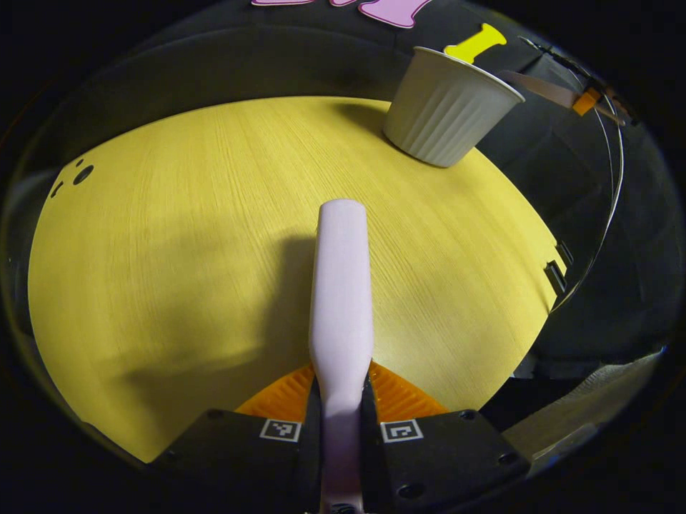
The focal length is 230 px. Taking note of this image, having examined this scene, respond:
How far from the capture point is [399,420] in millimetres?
69

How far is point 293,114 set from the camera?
0.288 metres

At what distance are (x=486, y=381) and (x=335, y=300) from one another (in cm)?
21.3

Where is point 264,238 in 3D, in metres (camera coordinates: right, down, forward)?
(-0.067, -0.018, 0.186)

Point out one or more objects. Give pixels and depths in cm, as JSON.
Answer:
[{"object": "tabletop", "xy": [172, 250], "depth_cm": 15.8}, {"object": "broom handle", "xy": [341, 286], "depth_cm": 11.4}]

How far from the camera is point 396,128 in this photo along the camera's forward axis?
28.4 centimetres

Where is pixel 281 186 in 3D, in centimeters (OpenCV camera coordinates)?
(-6.2, -8.1, 21.5)

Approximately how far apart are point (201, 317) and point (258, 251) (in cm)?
7.6

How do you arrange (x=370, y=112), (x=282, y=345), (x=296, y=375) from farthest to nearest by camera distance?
(x=370, y=112) → (x=282, y=345) → (x=296, y=375)

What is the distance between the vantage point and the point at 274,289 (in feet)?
0.554

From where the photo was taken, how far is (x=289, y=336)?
156mm

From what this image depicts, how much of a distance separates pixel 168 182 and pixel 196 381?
0.738 feet

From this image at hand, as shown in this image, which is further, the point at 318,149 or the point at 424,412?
the point at 318,149

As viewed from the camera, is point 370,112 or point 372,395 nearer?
point 372,395

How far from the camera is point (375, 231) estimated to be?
219mm

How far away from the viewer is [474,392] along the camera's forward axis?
0.166 meters

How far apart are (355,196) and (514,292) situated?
0.250 m

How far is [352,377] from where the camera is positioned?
0.092 meters
